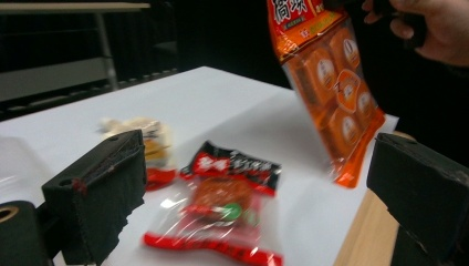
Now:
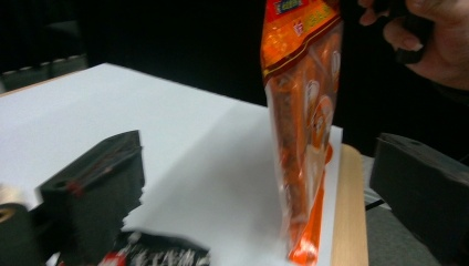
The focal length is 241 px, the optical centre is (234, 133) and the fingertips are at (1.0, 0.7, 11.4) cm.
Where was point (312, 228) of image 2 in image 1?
[354, 168]
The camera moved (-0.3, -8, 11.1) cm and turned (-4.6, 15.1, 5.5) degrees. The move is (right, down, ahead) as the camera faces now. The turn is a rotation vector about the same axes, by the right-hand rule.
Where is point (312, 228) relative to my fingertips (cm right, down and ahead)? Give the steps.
Match in image 1: (354, 168)
Lens distortion: small
With the camera's turn undone = (354, 168) rotated by (4.6, -15.1, -5.5) degrees = (284, 138)
Shift in y = 138 - 228 = -90 px
Pixels from centre = 138 - 133 = 5 px
Depth = (focal length · move down - pixels from centre · move ahead) / shift = (241 · (-8) - 5 · 11.1) / (-90) = (-1928 - 55.5) / (-90) = -1983.5 / (-90) = 22.0 cm
Right of the camera = (x - centre x) · depth / focal length = (312 - 234) · 22.0 / 241 = 7.1 cm
Down from the camera = (y - centre y) · depth / focal length = (228 - 133) · 22.0 / 241 = 8.7 cm
Offset = (right, down, depth) - fingertips = (7.1, 8.7, 22.0) - (1.0, 0.7, 11.4) = (6.1, 8.0, 10.6) cm
Between the fingers? no
